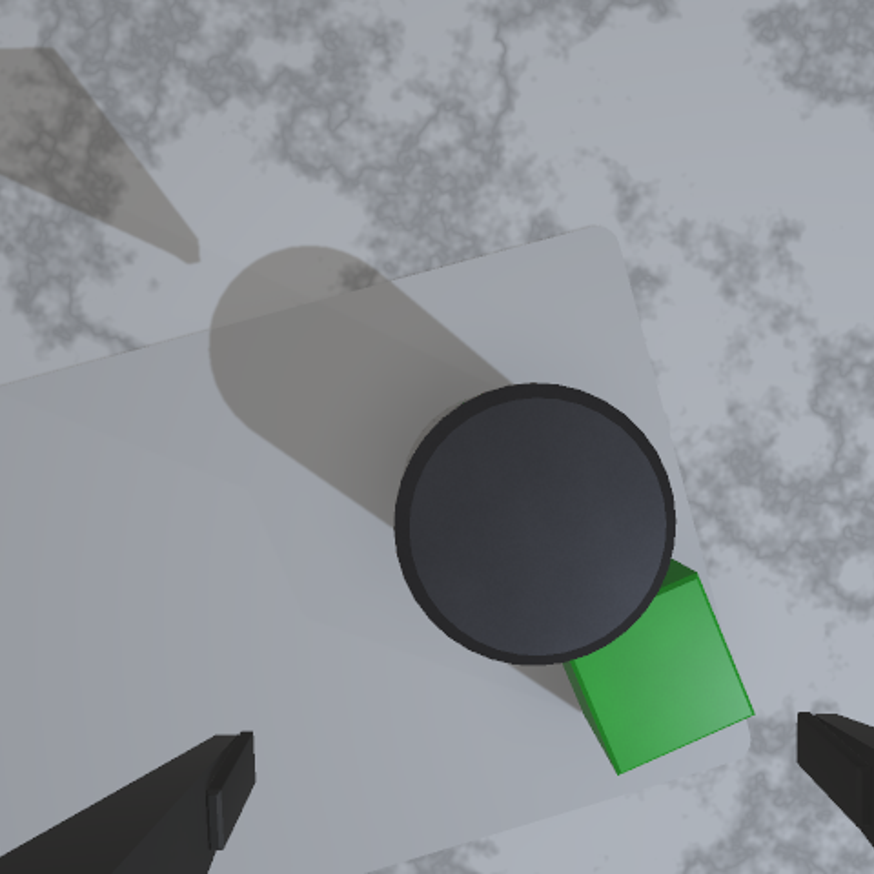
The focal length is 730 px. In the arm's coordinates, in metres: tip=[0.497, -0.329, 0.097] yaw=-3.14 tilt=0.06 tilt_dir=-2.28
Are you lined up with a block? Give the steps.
Block: at (661, 678)
Where the gripper would land: (477, 597)
Offset right in the picture ≈ 0.066 m
Offset up in the picture ≈ -0.043 m
Picture right, in the arm's axes = (cos(yaw), sin(yaw)) = (cos(-3.14), sin(-3.14)) = (-1.000, -0.002)
Picture up, in the arm's axes = (-sin(yaw), cos(yaw)) = (0.002, -1.000)
Move = offset right * picture right + offset up * picture up = 0.066 * (-1.000, -0.002) + (-0.043) * (0.002, -1.000) = (-0.066, 0.043) m
Target = tip + move = (0.497, -0.329) + (-0.066, 0.043) = (0.431, -0.286) m
Length of the move = sqrt((-0.066)^2 + 0.043^2) = 0.079 m
Lined up (within 0.02 m)? 0.079 >= 0.02, so no
